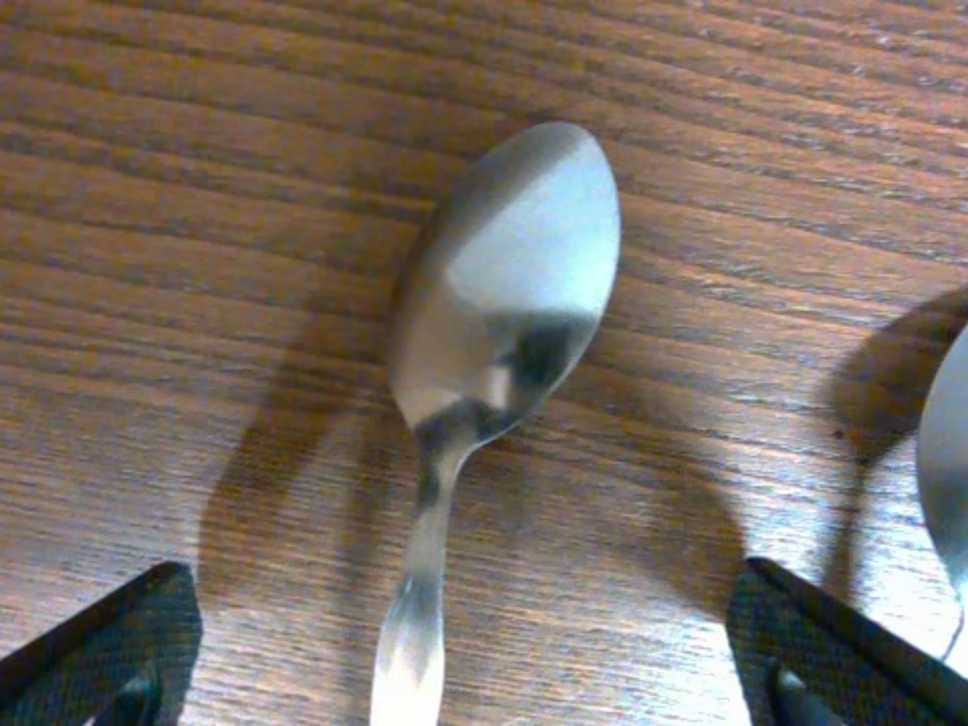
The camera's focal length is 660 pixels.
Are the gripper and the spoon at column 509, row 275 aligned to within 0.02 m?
nope
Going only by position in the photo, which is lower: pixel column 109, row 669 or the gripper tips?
pixel column 109, row 669
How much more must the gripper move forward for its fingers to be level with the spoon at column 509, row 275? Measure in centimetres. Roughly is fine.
1 cm
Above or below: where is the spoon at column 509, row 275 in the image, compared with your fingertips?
above
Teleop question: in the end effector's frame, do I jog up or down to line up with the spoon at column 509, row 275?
up
